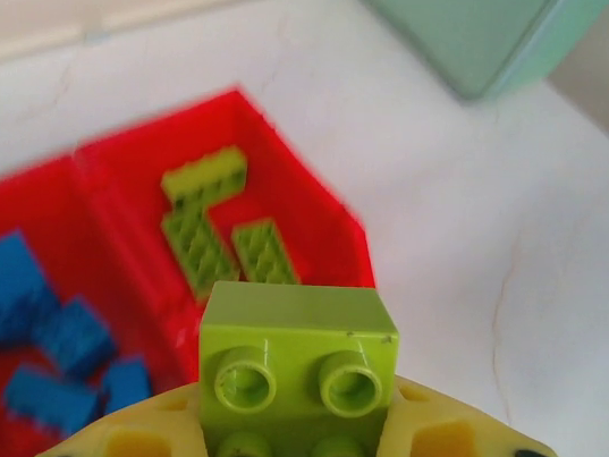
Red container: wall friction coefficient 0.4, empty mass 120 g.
**Question:** how far between the lime brick at (298, 348) and the spot at (321, 212)
Reply in plain English.
**Answer:** The segment joining the lime brick at (298, 348) and the spot at (321, 212) has a length of 22.2 cm.

**Question:** Answer this for the image: the spot at pixel (204, 396) closer to the camera than the spot at (321, 212)? True or false?
**Answer:** True

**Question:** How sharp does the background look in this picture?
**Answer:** Quite blurry and out of focus.

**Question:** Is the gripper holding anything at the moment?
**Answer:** Yes, it is holding a green toy brick between its yellow fingers.

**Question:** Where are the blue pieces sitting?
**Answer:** The blue pieces are in a red container, on the left side of the photo.

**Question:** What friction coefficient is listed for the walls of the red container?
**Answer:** The listed wall friction coefficient is 0.4.

